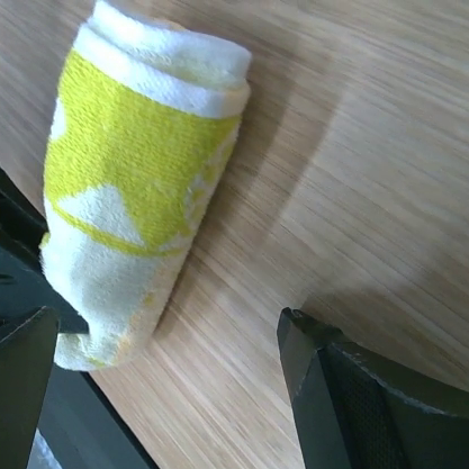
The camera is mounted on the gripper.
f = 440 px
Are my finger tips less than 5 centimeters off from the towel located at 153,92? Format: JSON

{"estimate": false}

